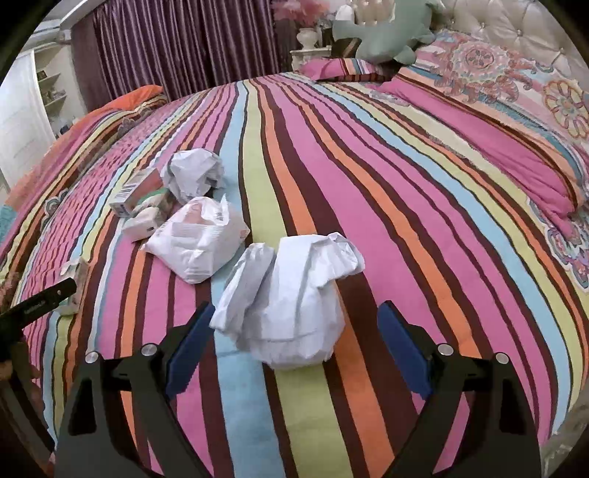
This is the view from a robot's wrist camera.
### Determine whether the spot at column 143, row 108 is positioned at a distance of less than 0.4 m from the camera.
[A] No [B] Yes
A

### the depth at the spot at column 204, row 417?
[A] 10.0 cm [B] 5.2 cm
A

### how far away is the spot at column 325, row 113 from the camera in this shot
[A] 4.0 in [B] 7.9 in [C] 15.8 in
C

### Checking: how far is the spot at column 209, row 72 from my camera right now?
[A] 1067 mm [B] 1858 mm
B

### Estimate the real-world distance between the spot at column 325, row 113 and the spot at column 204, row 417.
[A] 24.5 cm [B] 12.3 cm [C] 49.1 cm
C

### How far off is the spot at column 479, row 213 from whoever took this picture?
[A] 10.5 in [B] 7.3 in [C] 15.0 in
B

